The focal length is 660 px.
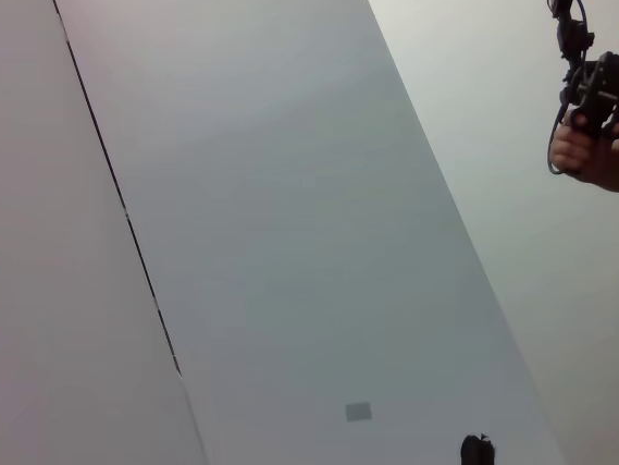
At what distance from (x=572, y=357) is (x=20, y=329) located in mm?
1468

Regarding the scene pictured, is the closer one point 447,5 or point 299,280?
point 299,280

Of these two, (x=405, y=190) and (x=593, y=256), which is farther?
(x=593, y=256)

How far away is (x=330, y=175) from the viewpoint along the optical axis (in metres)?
0.84

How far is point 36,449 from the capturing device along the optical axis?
0.57 meters

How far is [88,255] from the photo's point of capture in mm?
776

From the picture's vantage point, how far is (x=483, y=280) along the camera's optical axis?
788 millimetres

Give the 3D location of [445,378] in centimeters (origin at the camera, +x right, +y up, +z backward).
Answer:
(15.9, -17.1, -77.8)

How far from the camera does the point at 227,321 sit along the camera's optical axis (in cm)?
84.4

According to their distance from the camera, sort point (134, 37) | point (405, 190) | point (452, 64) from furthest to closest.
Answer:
point (452, 64) > point (134, 37) > point (405, 190)

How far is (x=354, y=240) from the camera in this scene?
82.5cm

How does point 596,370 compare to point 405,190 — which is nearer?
point 405,190

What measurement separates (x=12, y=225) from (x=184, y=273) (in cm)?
24.8

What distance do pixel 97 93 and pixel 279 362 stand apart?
455mm

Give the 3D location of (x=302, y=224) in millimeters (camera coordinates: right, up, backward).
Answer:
(-8, 10, -842)

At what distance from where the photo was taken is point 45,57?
0.88 m

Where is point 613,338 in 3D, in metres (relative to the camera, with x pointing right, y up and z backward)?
(0.771, -0.269, -1.697)

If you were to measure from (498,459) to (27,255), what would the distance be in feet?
1.82

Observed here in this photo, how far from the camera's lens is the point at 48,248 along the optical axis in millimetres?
707

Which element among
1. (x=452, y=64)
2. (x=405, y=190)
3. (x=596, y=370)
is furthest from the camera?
(x=452, y=64)

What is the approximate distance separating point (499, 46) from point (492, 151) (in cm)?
30.7

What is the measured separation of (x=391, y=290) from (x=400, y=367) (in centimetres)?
9.3

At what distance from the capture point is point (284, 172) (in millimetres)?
859
